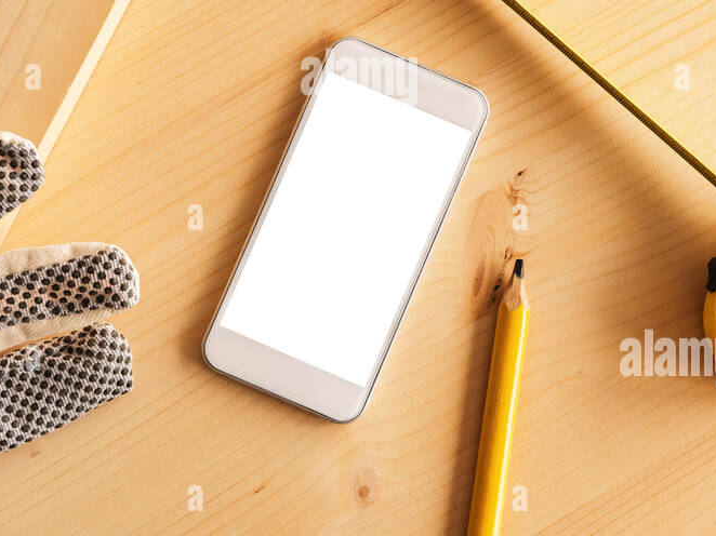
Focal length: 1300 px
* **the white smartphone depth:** 19.5 inches.
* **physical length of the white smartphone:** 5.4 inches.
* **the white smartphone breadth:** 2.6 inches.
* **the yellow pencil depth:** 18.9 inches.
